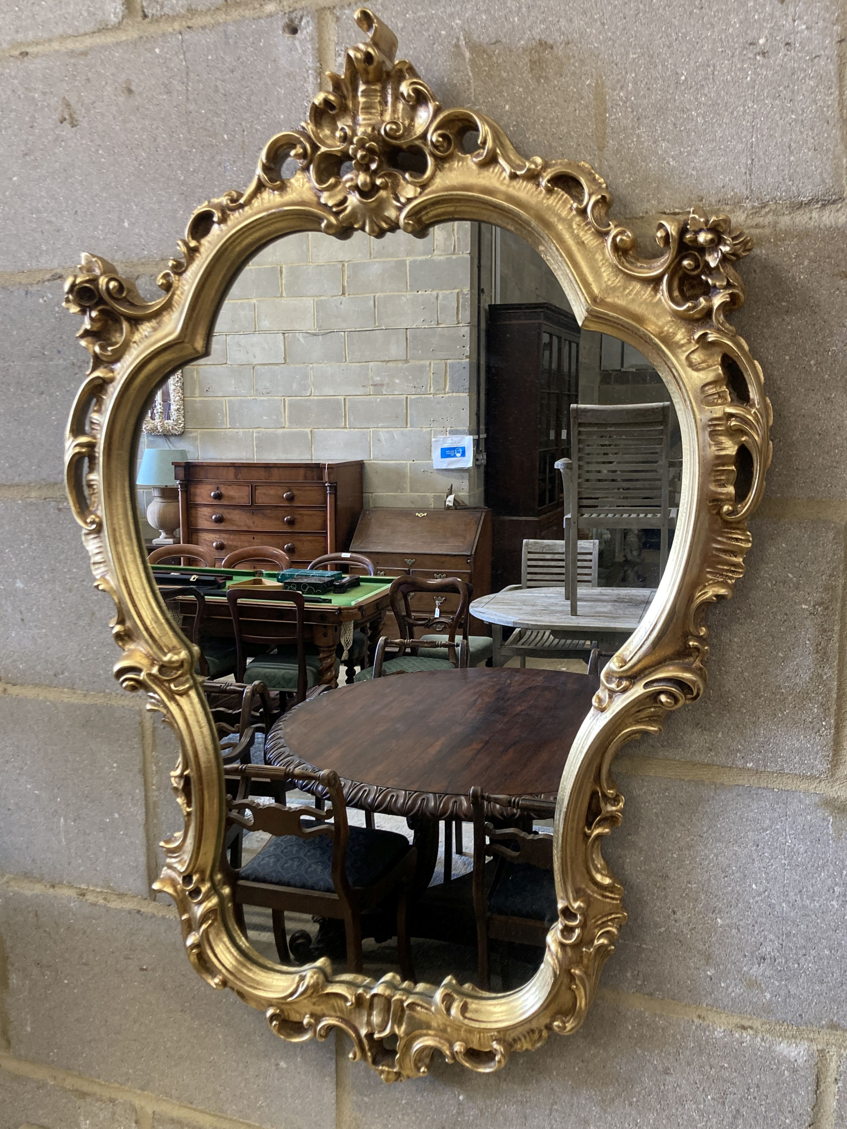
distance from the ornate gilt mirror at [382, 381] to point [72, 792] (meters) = 0.591
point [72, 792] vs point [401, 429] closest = point [401, 429]
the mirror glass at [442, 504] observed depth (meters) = 1.112
